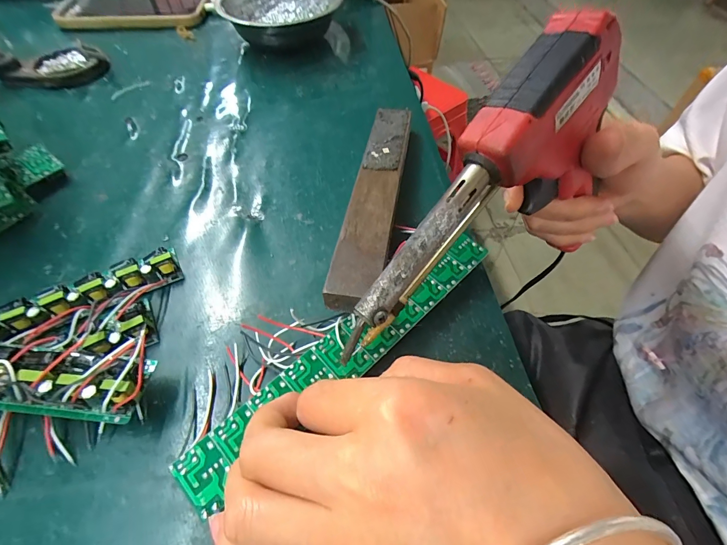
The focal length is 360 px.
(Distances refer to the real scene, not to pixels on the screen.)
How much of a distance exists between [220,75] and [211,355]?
0.301 meters

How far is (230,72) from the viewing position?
367 millimetres

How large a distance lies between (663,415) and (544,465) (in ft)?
0.678

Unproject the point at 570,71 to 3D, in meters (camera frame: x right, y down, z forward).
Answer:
(0.087, -0.085, 0.152)

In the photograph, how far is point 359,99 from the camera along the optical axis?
335 mm

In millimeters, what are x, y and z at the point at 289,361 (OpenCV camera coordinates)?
(-38, 45, 183)

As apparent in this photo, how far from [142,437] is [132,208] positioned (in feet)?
0.527

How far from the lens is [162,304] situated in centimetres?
21.3

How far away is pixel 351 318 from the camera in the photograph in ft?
0.623

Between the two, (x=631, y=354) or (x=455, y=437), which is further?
(x=631, y=354)

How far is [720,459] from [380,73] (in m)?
0.390

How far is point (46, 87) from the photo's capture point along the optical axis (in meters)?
0.357

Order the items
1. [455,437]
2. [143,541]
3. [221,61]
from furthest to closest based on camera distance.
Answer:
[221,61], [143,541], [455,437]

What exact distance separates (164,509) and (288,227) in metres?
0.163

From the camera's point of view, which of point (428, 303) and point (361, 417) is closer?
point (361, 417)

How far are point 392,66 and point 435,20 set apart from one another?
88.8cm

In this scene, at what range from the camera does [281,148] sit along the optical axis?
11.40 inches

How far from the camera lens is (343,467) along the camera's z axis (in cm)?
10.3

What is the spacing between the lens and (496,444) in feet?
0.327

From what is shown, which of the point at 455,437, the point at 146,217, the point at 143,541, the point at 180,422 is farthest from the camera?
the point at 146,217

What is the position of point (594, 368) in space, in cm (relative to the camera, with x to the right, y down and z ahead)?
(21.2, 8.9, 33.0)

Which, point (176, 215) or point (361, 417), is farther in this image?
point (176, 215)

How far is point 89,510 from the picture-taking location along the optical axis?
0.153 metres
